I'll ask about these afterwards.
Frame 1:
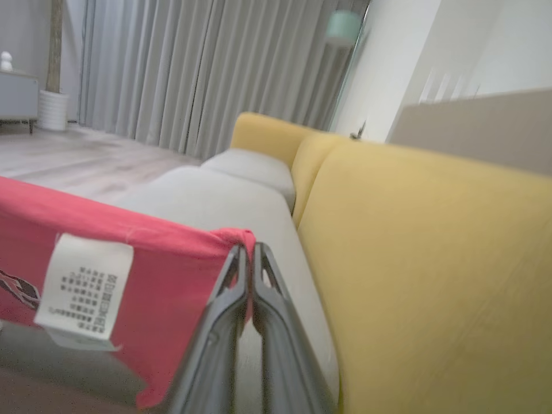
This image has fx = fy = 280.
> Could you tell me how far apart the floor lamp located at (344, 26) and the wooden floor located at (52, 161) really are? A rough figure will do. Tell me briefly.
Close to 2.56 meters.
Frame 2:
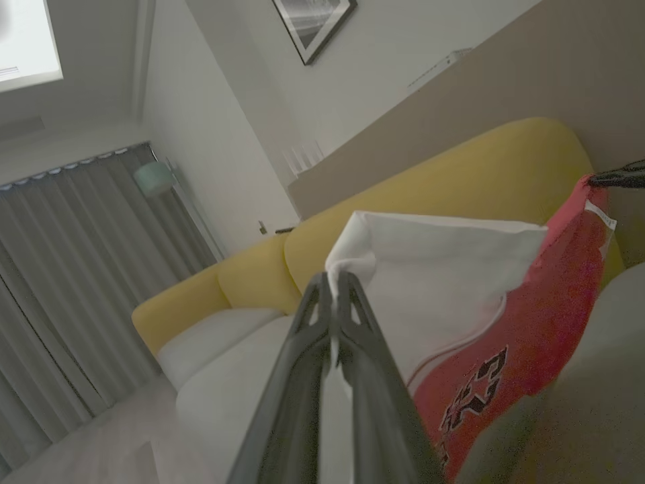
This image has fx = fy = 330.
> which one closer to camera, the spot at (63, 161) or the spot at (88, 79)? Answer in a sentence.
The spot at (88, 79) is in front.
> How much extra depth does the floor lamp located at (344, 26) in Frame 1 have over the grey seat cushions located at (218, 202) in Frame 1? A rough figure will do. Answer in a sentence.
That's about 1.69 meters.
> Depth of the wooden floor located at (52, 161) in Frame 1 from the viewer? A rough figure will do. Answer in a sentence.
Its depth is about 1.83 meters.
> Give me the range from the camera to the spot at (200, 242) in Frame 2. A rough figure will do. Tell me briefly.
3.37 meters from the camera.
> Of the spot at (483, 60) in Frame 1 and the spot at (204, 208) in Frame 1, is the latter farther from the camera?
no
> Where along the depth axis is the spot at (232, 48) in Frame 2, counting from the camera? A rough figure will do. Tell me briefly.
Roughly 1.79 meters.
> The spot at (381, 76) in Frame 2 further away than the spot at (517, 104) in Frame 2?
yes
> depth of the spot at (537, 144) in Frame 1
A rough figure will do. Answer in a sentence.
The camera is 0.66 meters from the spot at (537, 144) in Frame 1.
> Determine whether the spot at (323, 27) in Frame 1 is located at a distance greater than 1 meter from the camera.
yes
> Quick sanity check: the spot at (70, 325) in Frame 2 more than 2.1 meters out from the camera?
yes
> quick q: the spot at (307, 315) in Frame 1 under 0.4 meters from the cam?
no
